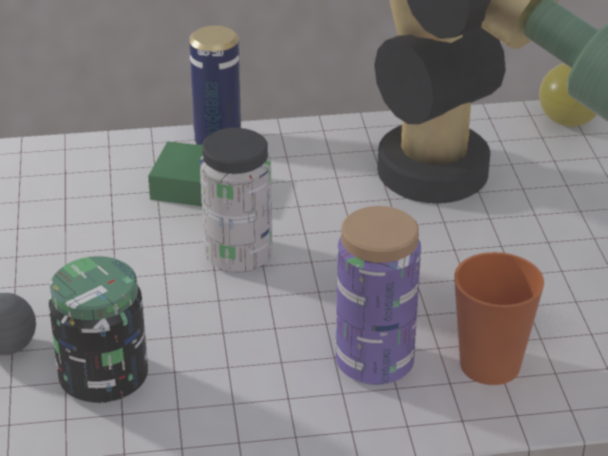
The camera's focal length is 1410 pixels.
lens-to-cup at (493, 326) distance ... 3.9 ft.
range to the jar at (98, 329) ... 3.9 ft.
the can at (215, 81) camera distance ... 4.9 ft.
Euclidean distance the jar at (98, 329) to the can at (215, 81) ... 1.4 ft.
range to point (531, 270) ... 4.0 ft.
point (61, 321) vs point (270, 250) closest ... Point (61, 321).
point (228, 164) observed depth ... 4.3 ft.
